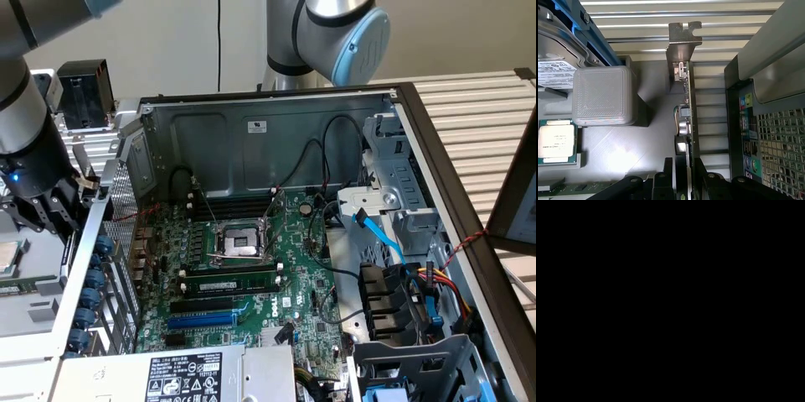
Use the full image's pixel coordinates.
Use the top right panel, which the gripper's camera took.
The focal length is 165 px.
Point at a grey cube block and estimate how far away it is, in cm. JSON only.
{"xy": [600, 97], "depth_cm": 7.5}
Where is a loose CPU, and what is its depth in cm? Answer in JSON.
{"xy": [557, 144], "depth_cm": 19.3}
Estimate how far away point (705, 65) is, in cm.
23.0
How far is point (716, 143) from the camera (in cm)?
21.3
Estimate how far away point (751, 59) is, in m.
0.147
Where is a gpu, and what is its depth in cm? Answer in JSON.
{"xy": [691, 109], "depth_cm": 13.8}
